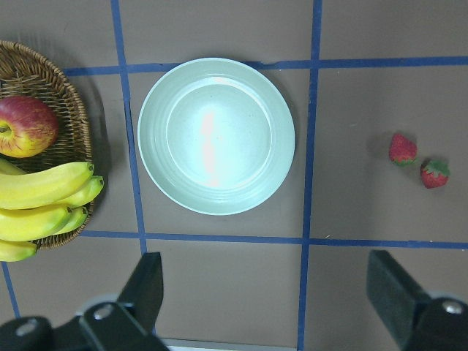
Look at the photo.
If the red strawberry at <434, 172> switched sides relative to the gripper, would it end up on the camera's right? no
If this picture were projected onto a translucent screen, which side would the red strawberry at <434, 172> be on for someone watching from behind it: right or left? left
